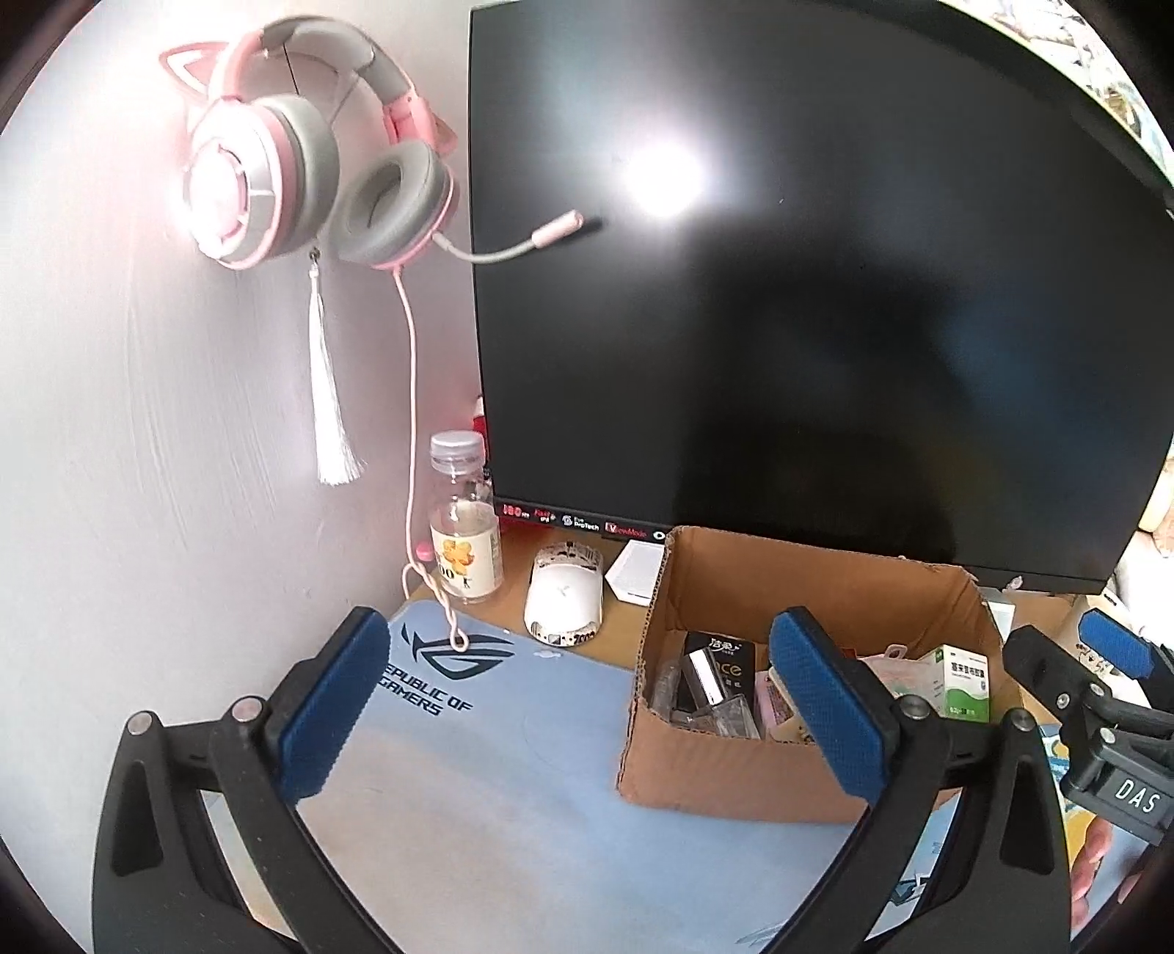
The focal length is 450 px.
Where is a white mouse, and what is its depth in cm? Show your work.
Pixel: (564, 601)
Edges: (527, 594), (602, 594)
Size in pixels = 602 - 527 = 75 px
True size ≈ 6.0 cm
Depth = focal length · true size / size in pixels = 450 · 6.0 / 75 = 36.0 cm
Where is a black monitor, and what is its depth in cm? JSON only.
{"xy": [866, 289], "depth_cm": 19.2}
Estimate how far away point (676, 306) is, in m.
0.23
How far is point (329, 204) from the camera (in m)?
0.17
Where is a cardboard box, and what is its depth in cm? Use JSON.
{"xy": [719, 581], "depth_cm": 30.8}
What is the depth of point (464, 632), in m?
0.35
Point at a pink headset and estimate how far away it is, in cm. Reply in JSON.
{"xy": [263, 166], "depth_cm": 12.6}
